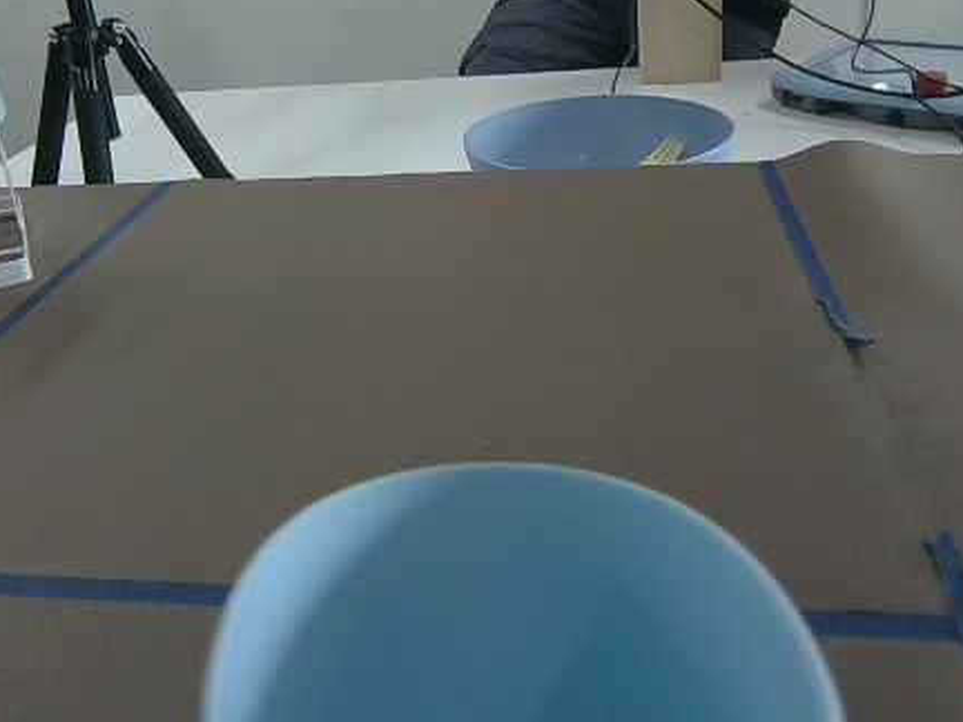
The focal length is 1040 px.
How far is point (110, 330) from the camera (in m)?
0.513
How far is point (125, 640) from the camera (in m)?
0.311
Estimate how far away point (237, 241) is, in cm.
60.5
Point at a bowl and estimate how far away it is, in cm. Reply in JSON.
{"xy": [609, 128], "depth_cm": 83.7}
